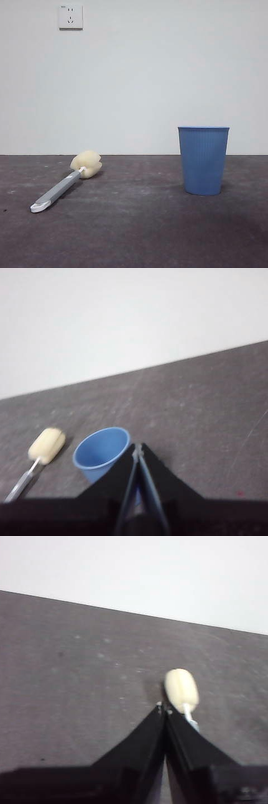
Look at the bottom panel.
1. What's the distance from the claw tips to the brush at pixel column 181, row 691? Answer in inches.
14 inches
